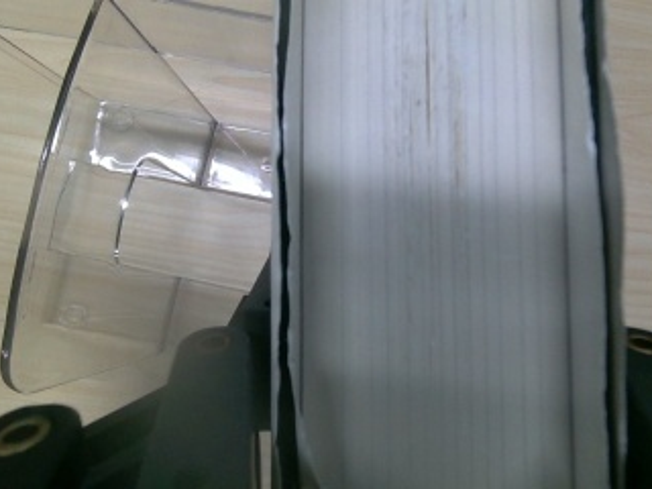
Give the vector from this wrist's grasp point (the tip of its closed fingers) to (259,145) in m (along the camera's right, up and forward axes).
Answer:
(-0.057, 0.067, 0.164)

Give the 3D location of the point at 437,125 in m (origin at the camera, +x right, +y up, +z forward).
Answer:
(0.016, 0.017, 0.062)

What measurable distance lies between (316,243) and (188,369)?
0.096 feet

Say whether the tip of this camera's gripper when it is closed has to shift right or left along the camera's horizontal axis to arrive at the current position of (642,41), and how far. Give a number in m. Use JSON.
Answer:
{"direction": "right", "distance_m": 0.179}

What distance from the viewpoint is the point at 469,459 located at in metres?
0.061

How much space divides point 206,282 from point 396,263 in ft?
0.738

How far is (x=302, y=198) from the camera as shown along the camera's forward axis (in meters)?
0.065

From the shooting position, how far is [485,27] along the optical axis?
0.203 feet

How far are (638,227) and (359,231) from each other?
0.860 feet

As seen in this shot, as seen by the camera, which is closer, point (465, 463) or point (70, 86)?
point (465, 463)

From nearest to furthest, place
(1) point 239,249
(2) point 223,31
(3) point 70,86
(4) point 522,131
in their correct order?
1. (4) point 522,131
2. (3) point 70,86
3. (2) point 223,31
4. (1) point 239,249

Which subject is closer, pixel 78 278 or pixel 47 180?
pixel 47 180

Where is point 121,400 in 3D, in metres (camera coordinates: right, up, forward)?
(-0.121, -0.092, 0.271)

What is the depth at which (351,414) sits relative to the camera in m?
0.064

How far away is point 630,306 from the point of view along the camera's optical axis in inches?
9.76

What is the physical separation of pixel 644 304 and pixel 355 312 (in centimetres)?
26.2

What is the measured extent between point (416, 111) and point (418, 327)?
3.1 cm

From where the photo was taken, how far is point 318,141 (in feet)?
0.212

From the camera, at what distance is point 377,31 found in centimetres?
6.4

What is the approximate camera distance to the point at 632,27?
25.8 cm

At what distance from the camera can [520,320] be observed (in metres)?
0.059

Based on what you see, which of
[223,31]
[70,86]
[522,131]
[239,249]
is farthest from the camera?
[239,249]

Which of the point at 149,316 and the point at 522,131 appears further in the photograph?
the point at 149,316

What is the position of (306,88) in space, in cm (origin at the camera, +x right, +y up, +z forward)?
(-0.3, 2.3, 6.5)

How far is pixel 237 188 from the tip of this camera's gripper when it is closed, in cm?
18.2

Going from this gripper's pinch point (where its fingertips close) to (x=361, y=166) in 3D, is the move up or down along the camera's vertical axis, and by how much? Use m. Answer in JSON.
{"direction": "up", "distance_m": 0.018}

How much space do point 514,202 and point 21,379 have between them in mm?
167
